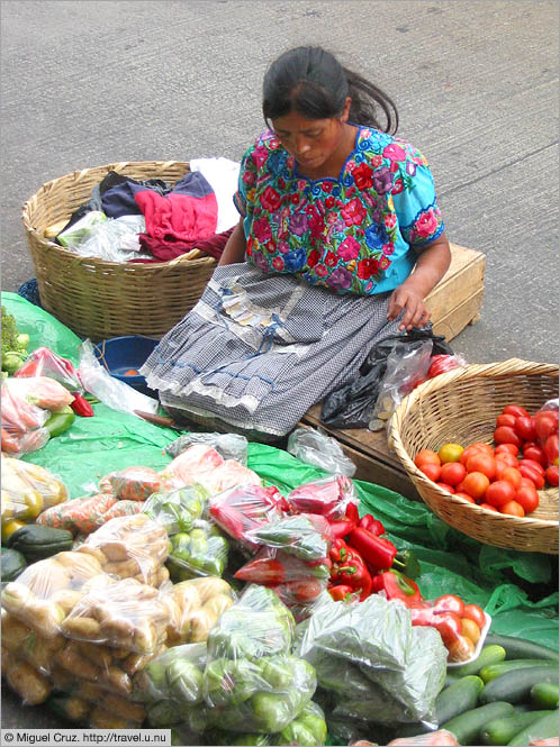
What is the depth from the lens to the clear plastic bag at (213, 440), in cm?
307.4
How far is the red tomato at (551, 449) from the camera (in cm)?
300.8
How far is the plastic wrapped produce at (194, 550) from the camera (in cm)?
235.2
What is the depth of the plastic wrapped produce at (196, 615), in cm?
218.2
